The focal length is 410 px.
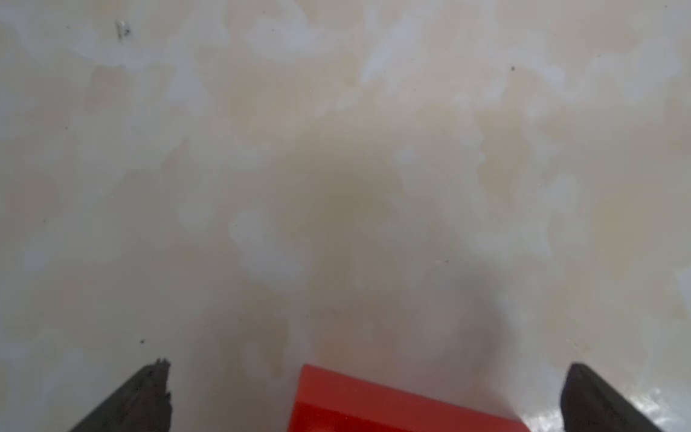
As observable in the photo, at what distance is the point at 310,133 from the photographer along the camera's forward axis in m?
0.113

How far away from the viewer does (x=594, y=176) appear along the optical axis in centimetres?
11.4

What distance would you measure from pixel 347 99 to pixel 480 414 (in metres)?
0.088

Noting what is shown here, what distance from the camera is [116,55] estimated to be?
112 millimetres

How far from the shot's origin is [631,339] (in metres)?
0.116

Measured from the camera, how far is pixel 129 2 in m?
0.111

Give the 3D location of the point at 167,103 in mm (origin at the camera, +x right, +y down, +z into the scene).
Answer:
(-49, -30, 112)

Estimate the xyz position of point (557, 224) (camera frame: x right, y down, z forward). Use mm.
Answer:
(61, 2, 115)

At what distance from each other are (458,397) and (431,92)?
0.261ft

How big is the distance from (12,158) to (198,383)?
75 mm

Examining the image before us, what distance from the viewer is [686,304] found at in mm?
116

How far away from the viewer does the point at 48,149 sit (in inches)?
4.43

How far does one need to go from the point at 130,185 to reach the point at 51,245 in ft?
0.081

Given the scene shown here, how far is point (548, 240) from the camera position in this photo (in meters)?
0.115

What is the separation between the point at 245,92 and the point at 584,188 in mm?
101

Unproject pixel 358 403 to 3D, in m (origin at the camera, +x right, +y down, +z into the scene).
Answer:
(0.003, 0.041, 0.102)

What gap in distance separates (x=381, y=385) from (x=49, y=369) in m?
0.087

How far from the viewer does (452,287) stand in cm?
11.5
